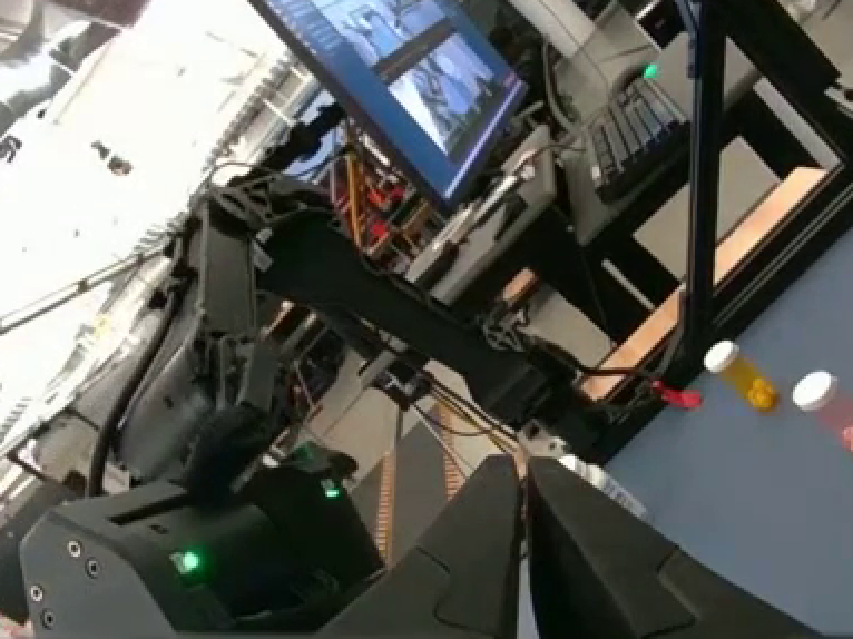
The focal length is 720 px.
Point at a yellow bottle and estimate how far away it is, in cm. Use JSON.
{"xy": [724, 361], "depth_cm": 55.0}
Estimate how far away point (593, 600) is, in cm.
6.9
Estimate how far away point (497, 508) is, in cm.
8.5
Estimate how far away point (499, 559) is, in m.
0.071
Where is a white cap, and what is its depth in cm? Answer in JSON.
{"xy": [814, 395], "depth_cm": 44.0}
